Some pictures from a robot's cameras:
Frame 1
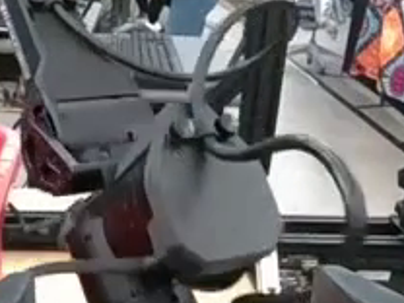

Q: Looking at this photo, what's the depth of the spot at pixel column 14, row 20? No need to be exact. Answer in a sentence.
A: The depth is 15 inches.
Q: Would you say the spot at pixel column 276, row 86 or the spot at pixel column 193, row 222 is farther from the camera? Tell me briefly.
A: Farther: the spot at pixel column 276, row 86
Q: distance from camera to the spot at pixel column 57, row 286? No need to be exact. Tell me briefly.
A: 26 inches, roughly.
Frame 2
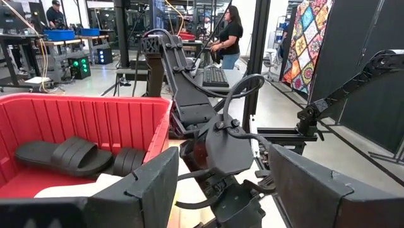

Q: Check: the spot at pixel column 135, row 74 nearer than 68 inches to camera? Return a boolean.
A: True
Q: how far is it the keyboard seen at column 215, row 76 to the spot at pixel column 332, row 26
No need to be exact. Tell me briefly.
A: roughly 107 inches
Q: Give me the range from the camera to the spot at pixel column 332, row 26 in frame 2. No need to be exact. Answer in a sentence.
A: That's 119 inches.
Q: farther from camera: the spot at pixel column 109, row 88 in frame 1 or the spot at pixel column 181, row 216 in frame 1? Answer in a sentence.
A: The farther one is the spot at pixel column 109, row 88 in frame 1.
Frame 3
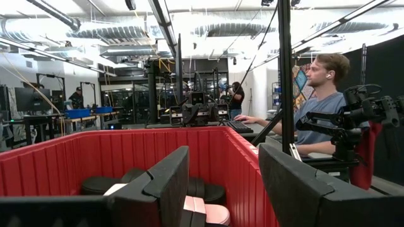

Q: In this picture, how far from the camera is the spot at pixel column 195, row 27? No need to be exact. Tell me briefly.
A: 165 inches.
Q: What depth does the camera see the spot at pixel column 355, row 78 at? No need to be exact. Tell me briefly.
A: About 110 inches from the camera.
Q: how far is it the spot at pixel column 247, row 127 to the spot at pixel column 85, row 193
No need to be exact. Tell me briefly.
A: Straight line: 38 inches.
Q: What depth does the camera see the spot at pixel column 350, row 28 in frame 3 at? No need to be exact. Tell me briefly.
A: Maybe 162 inches.
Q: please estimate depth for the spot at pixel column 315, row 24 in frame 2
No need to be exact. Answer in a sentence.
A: The camera is 134 inches from the spot at pixel column 315, row 24 in frame 2.
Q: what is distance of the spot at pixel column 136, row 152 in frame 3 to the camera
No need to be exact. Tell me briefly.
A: 24 inches or so.
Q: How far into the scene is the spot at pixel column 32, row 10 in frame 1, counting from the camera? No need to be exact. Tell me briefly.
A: About 15 inches.
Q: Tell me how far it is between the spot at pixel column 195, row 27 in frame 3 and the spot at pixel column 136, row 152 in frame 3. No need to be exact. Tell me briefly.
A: About 160 inches apart.
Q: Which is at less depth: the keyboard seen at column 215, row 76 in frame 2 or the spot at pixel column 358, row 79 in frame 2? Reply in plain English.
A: Looks like the spot at pixel column 358, row 79 in frame 2.
